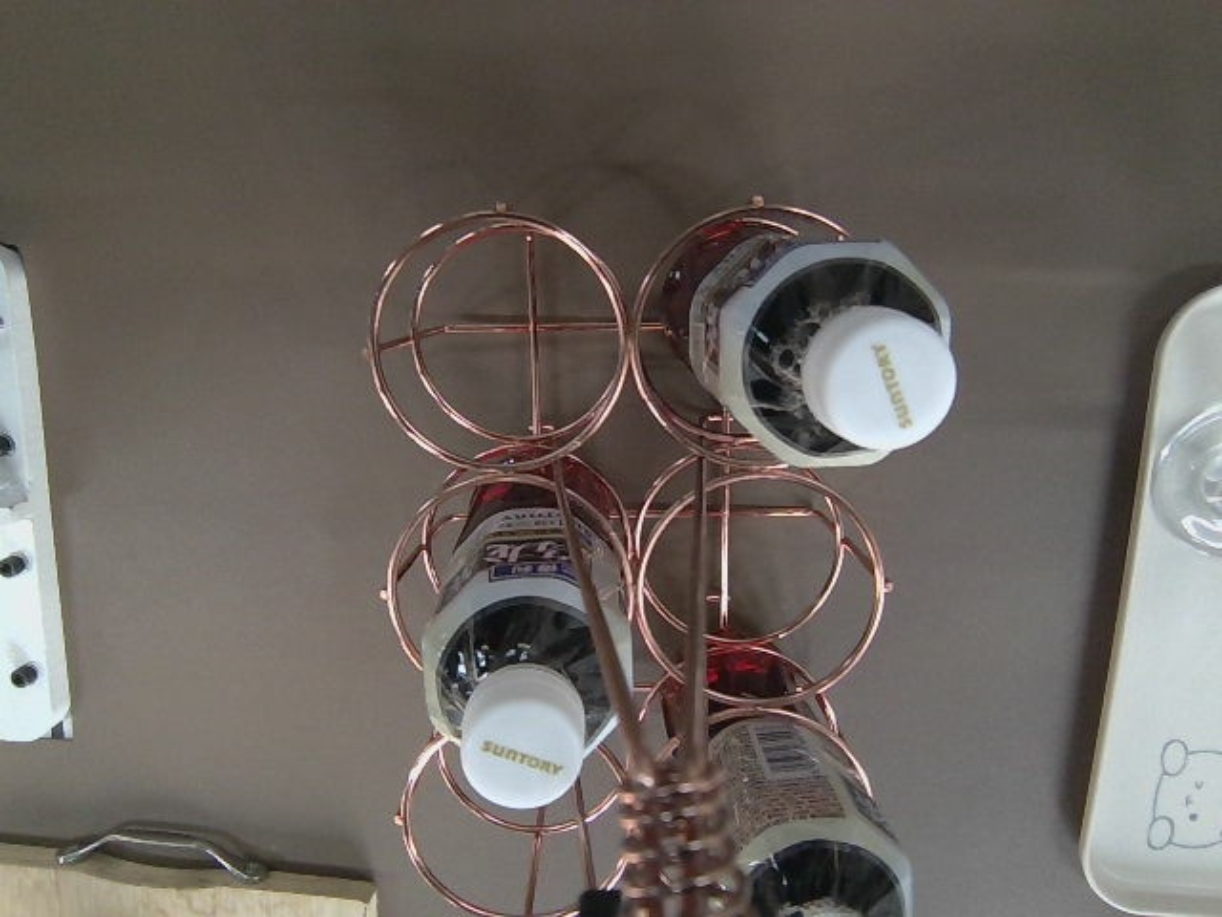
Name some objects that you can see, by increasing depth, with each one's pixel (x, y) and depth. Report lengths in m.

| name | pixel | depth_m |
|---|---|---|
| copper wire bottle rack | [646, 820] | 0.129 |
| plastic bottle | [835, 352] | 0.194 |
| plastic bottle | [512, 671] | 0.223 |
| plastic bottle | [810, 841] | 0.262 |
| white tray | [1152, 835] | 0.435 |
| white plastic panel | [33, 661] | 0.457 |

